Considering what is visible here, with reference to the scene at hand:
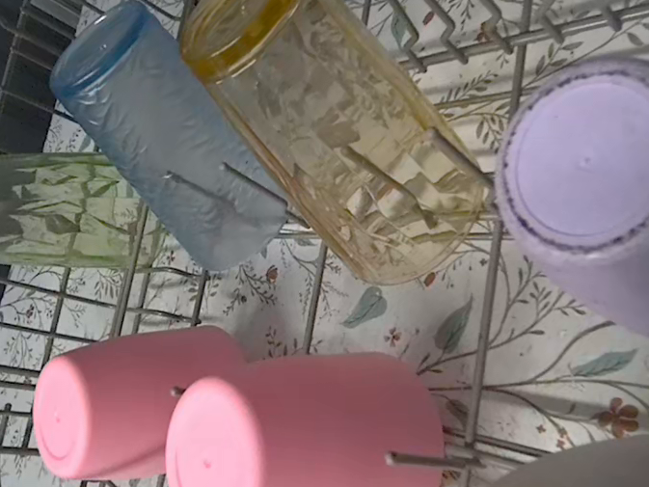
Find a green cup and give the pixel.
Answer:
(40, 212)

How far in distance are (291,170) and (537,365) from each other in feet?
0.489

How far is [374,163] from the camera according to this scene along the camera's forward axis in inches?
10.73

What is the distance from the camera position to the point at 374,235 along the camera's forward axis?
29.6 centimetres

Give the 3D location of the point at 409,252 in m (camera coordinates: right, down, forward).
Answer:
(0.038, 0.003, 0.307)

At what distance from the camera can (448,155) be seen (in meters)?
0.290

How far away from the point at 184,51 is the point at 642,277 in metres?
0.186

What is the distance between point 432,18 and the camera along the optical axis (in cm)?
42.3

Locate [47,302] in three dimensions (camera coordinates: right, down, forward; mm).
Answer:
(-300, 58, 679)

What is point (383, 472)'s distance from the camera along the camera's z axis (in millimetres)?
263

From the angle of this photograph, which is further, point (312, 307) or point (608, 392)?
point (312, 307)

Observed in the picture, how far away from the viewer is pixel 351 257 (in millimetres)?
318

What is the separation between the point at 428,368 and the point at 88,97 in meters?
0.223

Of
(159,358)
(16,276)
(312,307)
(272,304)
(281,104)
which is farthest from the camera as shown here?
(16,276)

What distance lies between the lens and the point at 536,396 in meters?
0.315

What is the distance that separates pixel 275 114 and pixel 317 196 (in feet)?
0.144

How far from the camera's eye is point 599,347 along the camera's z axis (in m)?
0.303

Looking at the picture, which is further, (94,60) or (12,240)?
(12,240)
